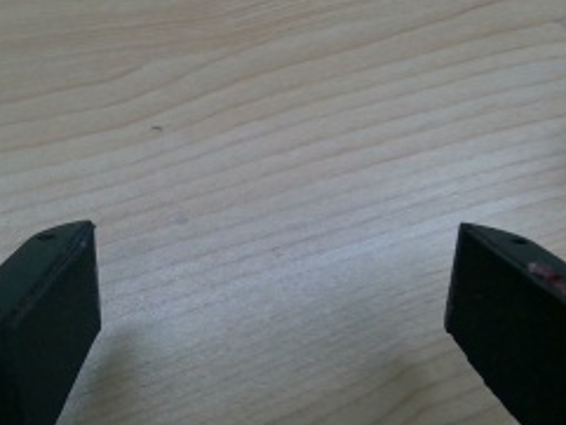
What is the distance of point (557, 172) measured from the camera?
0.489 ft

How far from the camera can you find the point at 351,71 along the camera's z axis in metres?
0.16

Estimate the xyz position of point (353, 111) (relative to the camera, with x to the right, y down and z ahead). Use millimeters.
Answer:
(20, -29, 152)

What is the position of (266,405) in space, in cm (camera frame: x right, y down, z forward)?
(-0.4, 4.0, 10.5)

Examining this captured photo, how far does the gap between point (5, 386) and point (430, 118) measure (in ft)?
0.43

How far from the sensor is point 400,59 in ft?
0.55

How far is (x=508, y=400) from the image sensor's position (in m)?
0.08

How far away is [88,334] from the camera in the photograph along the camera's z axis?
0.09m

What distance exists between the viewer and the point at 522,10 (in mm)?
187

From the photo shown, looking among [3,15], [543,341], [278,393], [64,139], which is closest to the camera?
[543,341]

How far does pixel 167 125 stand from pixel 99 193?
0.093ft

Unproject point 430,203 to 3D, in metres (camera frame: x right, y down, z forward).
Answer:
(0.038, -0.002, 0.138)

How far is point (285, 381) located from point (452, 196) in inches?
2.65

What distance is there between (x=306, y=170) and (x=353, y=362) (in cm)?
5.2

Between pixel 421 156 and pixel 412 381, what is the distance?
63 mm

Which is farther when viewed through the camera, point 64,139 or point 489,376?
point 64,139

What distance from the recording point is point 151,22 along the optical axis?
163 mm

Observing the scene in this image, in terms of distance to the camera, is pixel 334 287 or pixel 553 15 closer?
pixel 334 287

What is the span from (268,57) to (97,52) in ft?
0.17

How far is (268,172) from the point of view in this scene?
137 millimetres

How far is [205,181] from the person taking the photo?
0.435 ft

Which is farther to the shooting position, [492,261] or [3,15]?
[3,15]

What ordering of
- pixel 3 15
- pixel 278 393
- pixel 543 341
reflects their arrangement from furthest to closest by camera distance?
pixel 3 15 → pixel 278 393 → pixel 543 341
